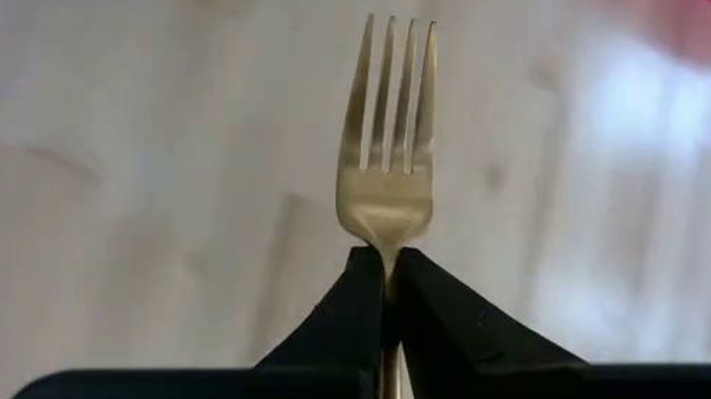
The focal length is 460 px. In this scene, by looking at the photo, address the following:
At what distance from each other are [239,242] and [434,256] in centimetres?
11.4

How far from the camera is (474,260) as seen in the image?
286 mm

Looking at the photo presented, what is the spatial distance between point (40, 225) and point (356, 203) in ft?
0.57

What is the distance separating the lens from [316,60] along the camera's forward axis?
0.25 meters

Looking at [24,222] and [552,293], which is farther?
[552,293]

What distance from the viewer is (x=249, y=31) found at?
0.776ft

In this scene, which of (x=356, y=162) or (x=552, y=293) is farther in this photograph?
(x=552, y=293)

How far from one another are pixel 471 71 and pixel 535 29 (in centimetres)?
6.0

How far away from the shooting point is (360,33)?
0.26 metres

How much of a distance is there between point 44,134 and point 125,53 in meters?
0.05

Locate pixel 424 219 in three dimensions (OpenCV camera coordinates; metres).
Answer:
(0.016, 0.004, 0.105)

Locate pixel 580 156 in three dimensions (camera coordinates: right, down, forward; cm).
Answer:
(15.5, -2.9, 31.6)

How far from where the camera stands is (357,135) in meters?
0.11

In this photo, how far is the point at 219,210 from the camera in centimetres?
23.3

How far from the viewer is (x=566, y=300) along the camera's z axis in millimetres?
312

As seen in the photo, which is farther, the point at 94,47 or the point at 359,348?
the point at 94,47

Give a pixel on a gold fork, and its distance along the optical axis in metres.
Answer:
[386, 202], 0.104 metres

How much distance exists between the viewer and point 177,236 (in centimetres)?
22.5
